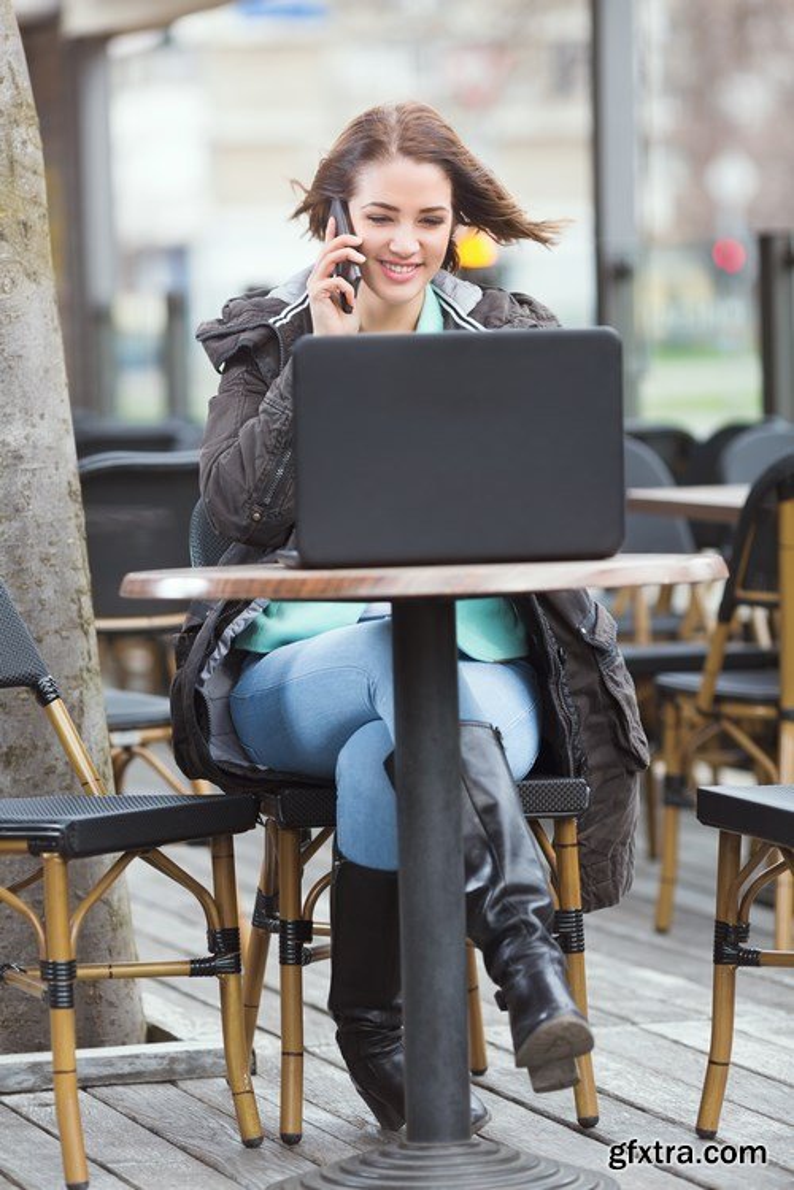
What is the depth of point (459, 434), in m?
3.960
